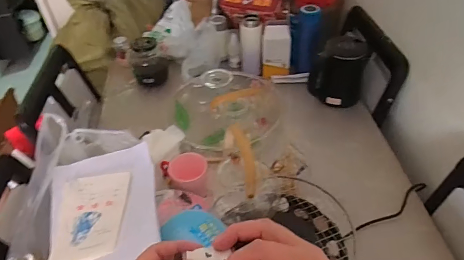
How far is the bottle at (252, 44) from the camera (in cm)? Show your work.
Edges: (251, 14), (248, 73)
True span: about 18.9 cm
Apparent span = sqrt((251 - 248)^2 + (73 - 14)^2) = 59 px
Focal length: about 350 px
Depth = focal length * true span / apparent span = 350 * 18.9 / 59 = 112.1 cm
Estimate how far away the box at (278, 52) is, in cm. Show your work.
Edges: (276, 21), (276, 75)
True span: about 16.8 cm
Apparent span = 75 - 21 = 54 px
Depth = focal length * true span / apparent span = 350 * 16.8 / 54 = 108.9 cm
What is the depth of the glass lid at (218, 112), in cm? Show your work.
Edges: (173, 109), (279, 109)
True span: about 29.7 cm
Apparent span = 279 - 173 = 106 px
Depth = focal length * true span / apparent span = 350 * 29.7 / 106 = 98.1 cm
